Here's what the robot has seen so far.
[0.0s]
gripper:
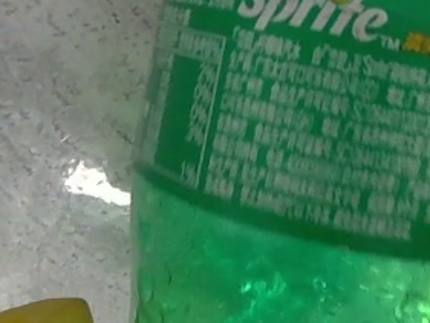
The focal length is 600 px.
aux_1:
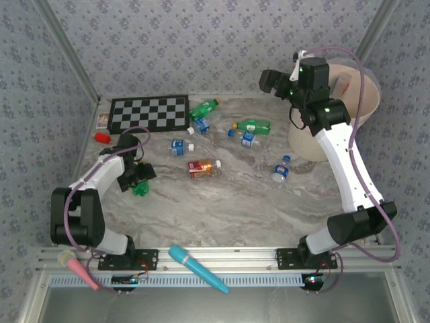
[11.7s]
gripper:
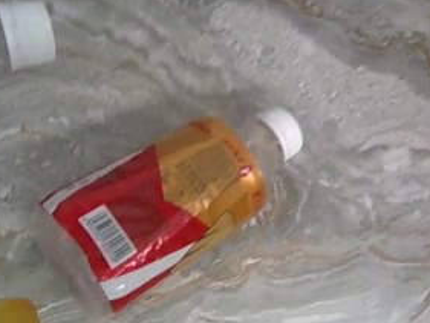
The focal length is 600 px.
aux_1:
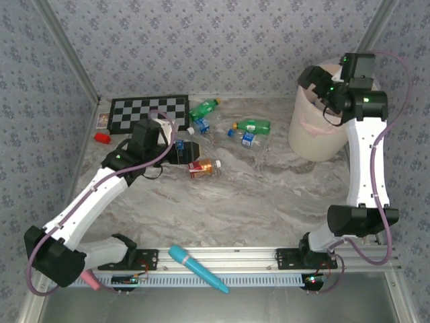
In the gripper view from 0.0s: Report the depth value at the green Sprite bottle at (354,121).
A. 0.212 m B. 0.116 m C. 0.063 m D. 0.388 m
C
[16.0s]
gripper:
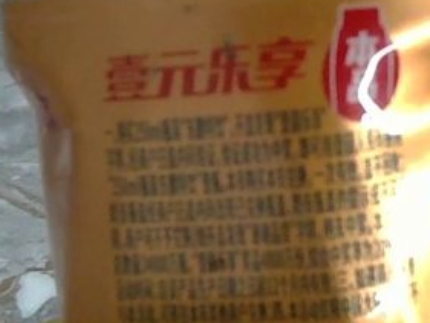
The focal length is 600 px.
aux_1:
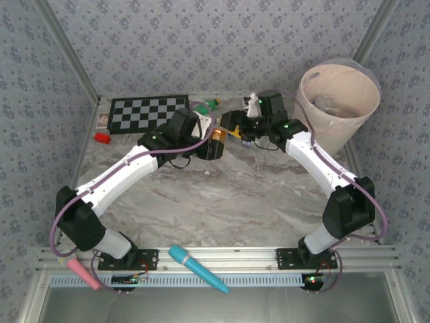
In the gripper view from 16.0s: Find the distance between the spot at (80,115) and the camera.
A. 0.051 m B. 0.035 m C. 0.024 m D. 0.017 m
A
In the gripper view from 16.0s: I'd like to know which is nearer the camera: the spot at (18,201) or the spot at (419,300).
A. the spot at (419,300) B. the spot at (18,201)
A
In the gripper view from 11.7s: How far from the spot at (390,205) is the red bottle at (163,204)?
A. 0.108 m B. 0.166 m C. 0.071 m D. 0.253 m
B
